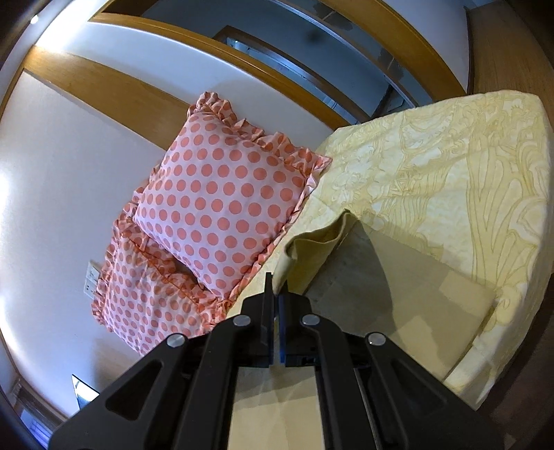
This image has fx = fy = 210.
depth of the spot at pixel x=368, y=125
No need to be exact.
approx. 33cm
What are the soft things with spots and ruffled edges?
They are pillows in frilled, polka-dot covers.
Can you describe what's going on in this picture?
A black gripper reaches over a tilted view of a bed, where a folded greenish-beige cloth lies near two frilly pillows.
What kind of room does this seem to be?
A bedroom
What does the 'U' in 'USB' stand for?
Universal
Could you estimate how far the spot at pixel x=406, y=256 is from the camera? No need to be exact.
approx. 15cm
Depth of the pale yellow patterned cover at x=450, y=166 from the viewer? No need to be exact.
approx. 14cm
